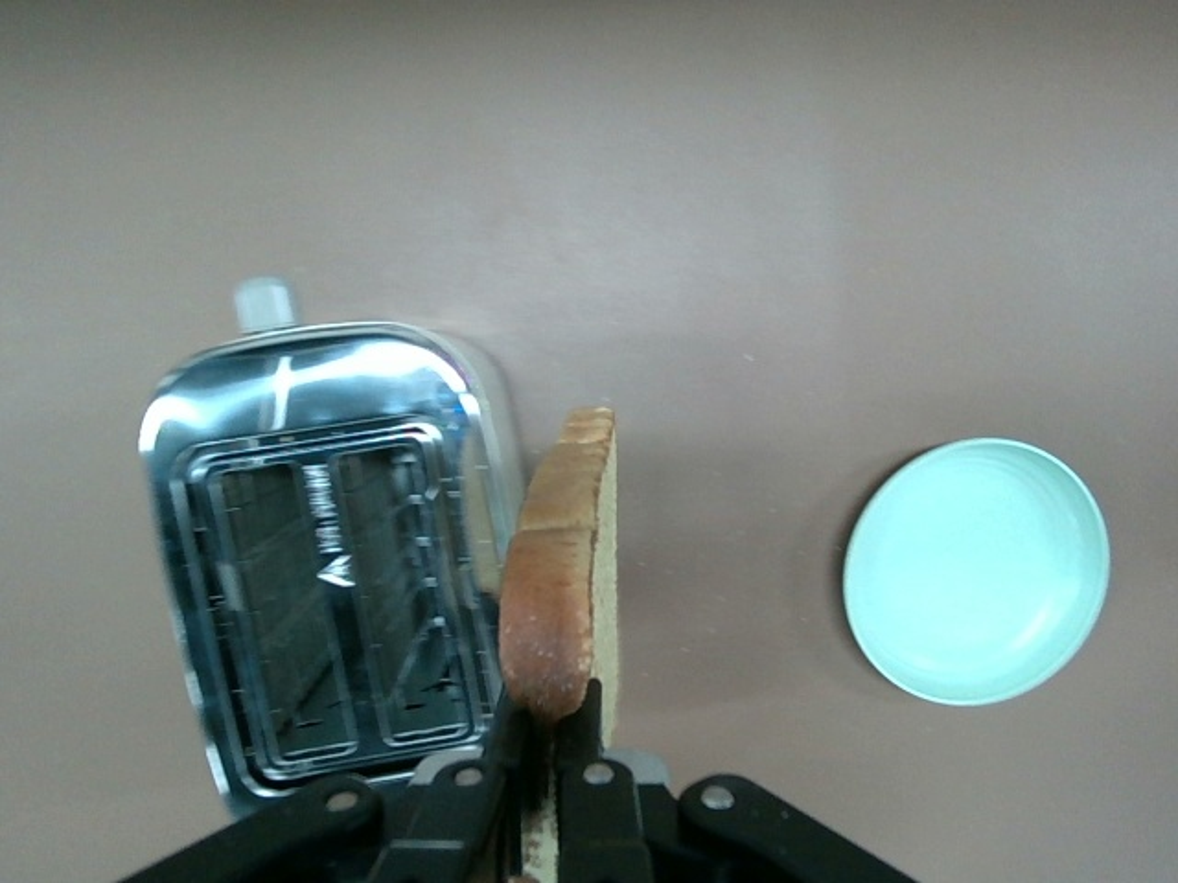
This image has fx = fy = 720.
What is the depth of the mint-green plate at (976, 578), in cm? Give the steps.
True size ≈ 20.0 cm
Edge pixels: (977, 440), (977, 703)
Size in pixels = 703 - 440 = 263 px
Depth = focal length × true size / size in pixels = 720 × 20.0 / 263 = 54.8 cm
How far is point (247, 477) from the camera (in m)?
0.32
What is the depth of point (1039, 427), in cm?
52.7
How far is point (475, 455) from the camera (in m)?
0.32
